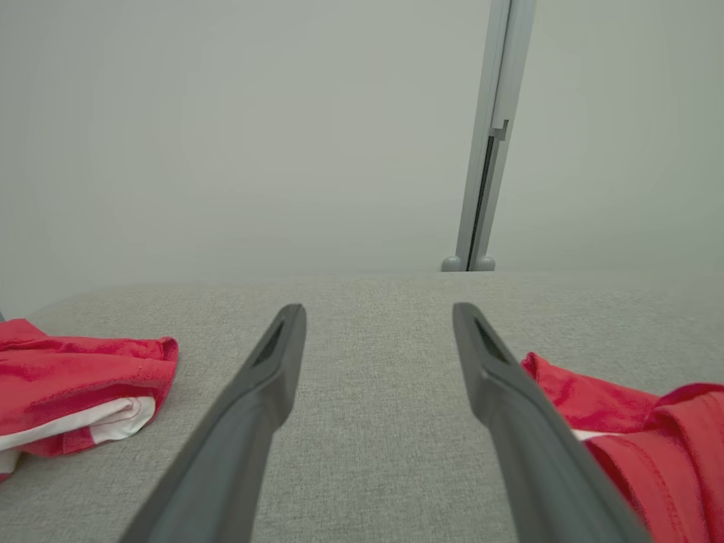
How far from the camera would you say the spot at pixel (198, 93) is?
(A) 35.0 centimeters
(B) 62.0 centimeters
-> B
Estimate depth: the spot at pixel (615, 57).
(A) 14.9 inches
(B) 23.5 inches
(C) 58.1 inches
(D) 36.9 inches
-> B
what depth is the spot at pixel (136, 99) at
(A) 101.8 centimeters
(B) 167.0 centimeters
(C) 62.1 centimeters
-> C
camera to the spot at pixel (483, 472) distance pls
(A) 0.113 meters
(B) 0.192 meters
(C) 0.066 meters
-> B
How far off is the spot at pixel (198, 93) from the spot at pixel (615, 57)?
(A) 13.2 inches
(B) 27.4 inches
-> B
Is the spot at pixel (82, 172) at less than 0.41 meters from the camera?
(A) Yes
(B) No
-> B
